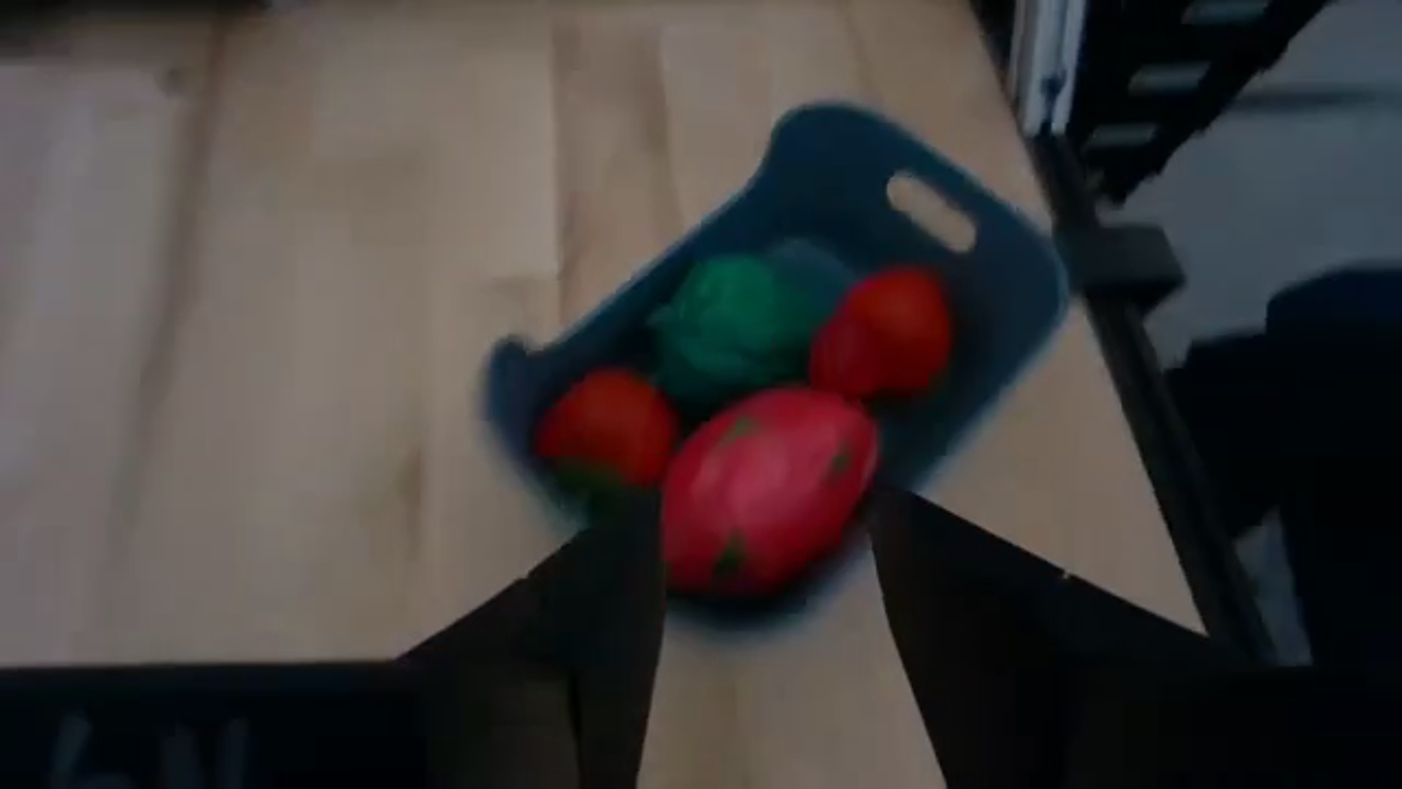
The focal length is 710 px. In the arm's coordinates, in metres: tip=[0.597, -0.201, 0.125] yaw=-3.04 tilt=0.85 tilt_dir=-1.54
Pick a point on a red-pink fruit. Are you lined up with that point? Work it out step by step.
Red-pink fruit: at (765, 487)
Spot straight below the gripper: (722, 628)
Gap right in the picture ≈ 0.008 m
Gap up in the picture ≈ 0.029 m
Picture right, in the arm's axes = (cos(yaw), sin(yaw)) = (cos(-3.04), sin(-3.04)) = (-0.995, -0.101)
Picture up, in the arm's axes = (-sin(yaw), cos(yaw)) = (0.101, -0.995)
Move = gap right × picture right + gap up × picture up = 0.008 × (-0.995, -0.101) + 0.029 × (0.101, -0.995) = (-0.005, -0.030) m
New position = tip + move = (0.597, -0.201) + (-0.005, -0.030) = (0.592, -0.231) m
Length of the move = √((-0.005)² + (-0.030)²) = 0.030 m
Lined up (within 0.02 m)? 0.030 ≥ 0.02, so no
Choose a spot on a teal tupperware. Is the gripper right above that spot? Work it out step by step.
Teal tupperware: at (997, 242)
Spot straight below the gripper: (722, 628)
Gap right in the picture ≈ 0.078 m
Gap up in the picture ≈ 0.103 m
Picture right, in the arm's axes = (cos(yaw), sin(yaw)) = (cos(-3.04), sin(-3.04)) = (-0.995, -0.101)
Picture up, in the arm's axes = (-sin(yaw), cos(yaw)) = (0.101, -0.995)
Move = gap right × picture right + gap up × picture up = 0.078 × (-0.995, -0.101) + 0.103 × (0.101, -0.995) = (-0.067, -0.110) m
New position = tip + move = (0.597, -0.201) + (-0.067, -0.110) = (0.530, -0.311) m
Length of the move = √((-0.067)² + (-0.110)²) = 0.129 m
Lined up (within 0.02 m)? 0.129 ≥ 0.02, so no
